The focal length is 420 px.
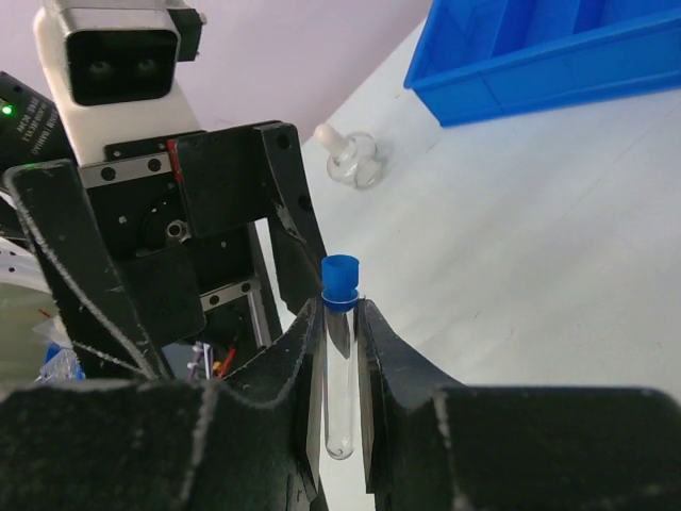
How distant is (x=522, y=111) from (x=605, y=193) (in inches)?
5.64

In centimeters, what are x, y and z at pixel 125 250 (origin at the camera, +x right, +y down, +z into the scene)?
(-10.5, -0.4, 19.8)

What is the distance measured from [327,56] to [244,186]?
57.9 centimetres

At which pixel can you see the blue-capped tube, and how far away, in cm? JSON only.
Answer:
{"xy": [341, 405], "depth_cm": 17.3}

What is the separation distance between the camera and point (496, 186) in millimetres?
449

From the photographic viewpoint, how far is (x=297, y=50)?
687 millimetres

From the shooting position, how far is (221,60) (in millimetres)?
663

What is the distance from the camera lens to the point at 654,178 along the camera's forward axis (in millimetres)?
347

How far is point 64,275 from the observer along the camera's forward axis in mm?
154

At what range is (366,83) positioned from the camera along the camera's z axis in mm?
703

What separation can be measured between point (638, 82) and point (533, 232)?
6.33 inches

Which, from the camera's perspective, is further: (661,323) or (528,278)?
(528,278)

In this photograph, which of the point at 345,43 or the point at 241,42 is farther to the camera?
the point at 345,43

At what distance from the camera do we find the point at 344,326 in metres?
0.156

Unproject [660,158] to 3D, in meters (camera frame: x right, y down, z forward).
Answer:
(0.269, -0.085, 0.351)

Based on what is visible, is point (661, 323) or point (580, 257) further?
point (580, 257)

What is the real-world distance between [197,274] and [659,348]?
32.2cm

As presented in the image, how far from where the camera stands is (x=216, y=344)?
0.609 m
